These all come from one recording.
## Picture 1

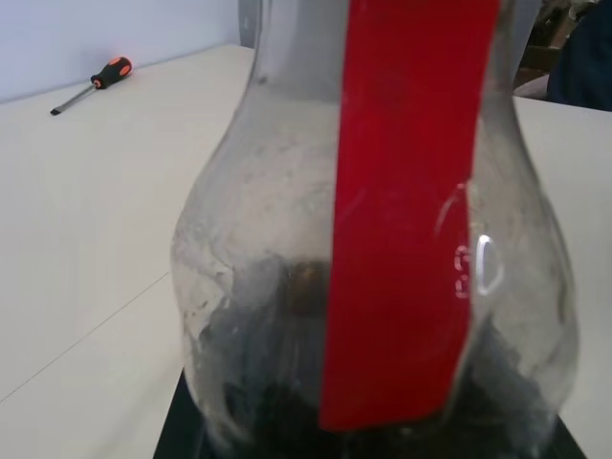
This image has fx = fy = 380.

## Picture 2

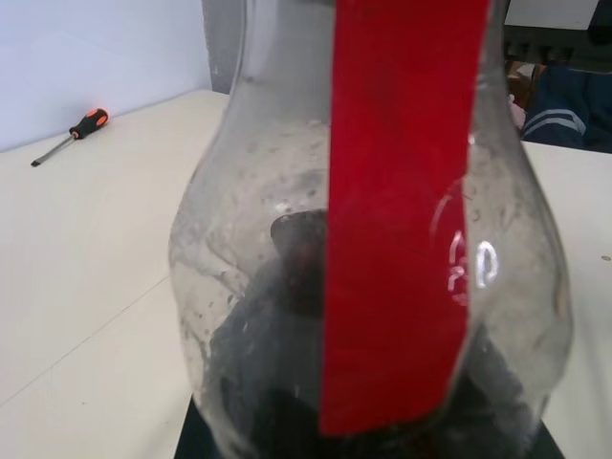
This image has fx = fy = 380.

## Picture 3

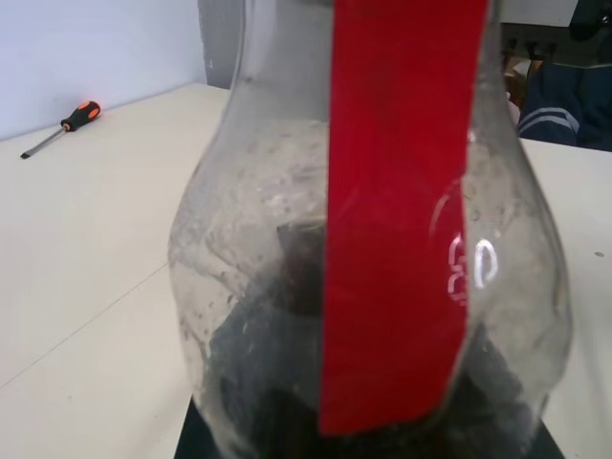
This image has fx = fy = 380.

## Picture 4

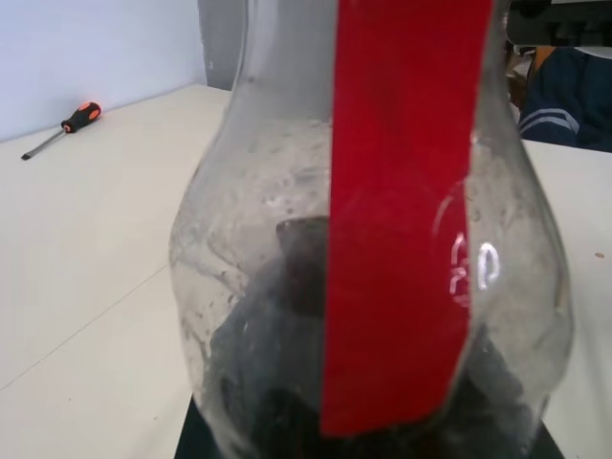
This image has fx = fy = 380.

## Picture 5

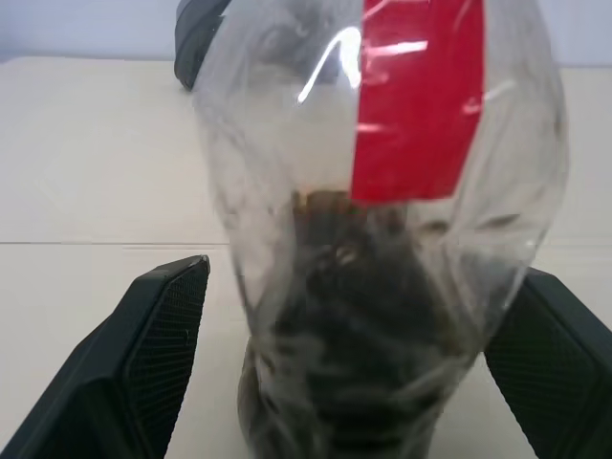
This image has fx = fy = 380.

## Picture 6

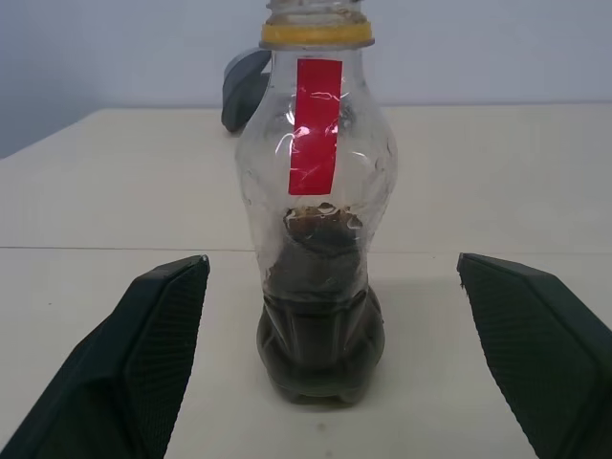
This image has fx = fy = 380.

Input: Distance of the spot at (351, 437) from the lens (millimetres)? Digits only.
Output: 158
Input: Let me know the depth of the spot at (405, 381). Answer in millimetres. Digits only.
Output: 176
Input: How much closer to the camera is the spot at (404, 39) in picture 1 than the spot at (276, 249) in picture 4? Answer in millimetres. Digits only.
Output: 91
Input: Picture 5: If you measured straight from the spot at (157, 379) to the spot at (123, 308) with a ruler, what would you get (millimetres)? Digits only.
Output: 14
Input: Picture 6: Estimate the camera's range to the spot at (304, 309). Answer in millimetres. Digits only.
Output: 144
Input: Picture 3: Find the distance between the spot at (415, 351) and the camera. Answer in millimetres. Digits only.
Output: 61
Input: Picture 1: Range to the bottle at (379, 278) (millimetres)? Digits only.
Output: 69
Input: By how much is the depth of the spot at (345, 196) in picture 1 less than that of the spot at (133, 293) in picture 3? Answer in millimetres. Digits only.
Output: 206
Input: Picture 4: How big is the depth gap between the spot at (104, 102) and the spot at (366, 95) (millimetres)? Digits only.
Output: 529
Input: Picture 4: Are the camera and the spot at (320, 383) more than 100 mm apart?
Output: no
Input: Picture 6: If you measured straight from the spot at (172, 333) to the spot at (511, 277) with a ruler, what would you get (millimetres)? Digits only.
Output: 70
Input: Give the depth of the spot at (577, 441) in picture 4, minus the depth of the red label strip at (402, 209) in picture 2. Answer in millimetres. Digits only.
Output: 121
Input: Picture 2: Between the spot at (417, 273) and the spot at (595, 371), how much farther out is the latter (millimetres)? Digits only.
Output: 153
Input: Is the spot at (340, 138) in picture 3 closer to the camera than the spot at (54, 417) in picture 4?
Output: yes
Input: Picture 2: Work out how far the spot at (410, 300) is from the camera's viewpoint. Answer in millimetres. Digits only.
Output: 67
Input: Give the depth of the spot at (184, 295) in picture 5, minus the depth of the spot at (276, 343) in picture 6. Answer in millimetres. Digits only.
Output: -79
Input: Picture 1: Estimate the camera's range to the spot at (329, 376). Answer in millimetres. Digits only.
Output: 63
